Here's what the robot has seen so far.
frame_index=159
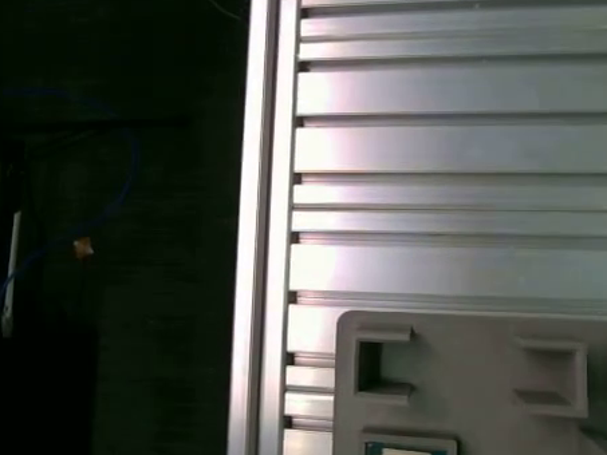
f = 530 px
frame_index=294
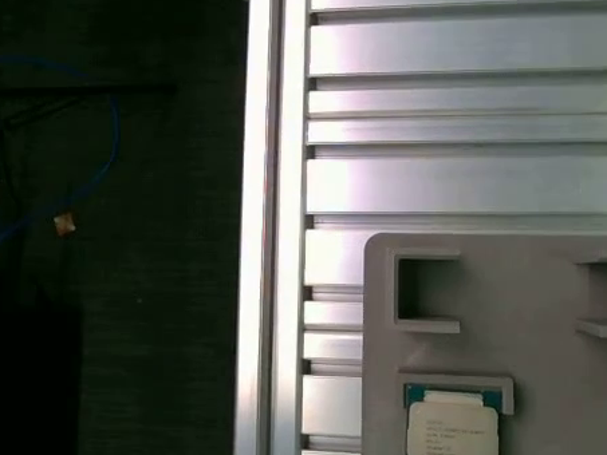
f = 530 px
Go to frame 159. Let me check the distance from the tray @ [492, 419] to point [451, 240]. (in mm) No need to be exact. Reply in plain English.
About 116mm, straight-line.
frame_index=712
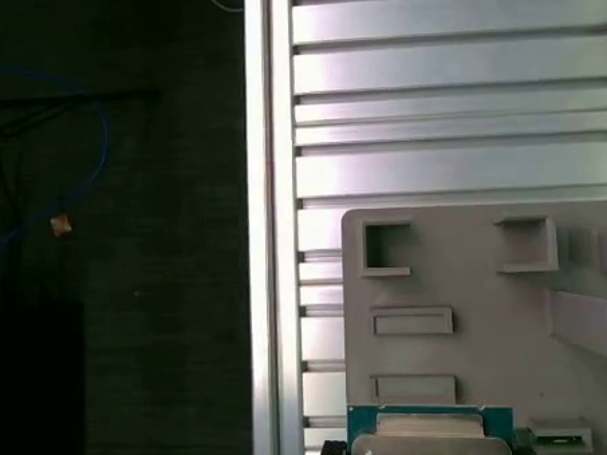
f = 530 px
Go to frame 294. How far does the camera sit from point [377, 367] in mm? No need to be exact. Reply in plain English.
Roughly 279mm.
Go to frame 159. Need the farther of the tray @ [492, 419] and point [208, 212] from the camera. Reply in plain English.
The farther one is point [208, 212].
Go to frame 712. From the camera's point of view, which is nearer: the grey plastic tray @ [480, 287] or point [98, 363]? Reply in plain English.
That's the grey plastic tray @ [480, 287].
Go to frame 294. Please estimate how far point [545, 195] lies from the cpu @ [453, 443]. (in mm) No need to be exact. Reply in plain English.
About 140mm apart.
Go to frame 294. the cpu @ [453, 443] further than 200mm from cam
yes
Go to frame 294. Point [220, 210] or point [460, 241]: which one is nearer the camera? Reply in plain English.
I'd say point [460, 241].
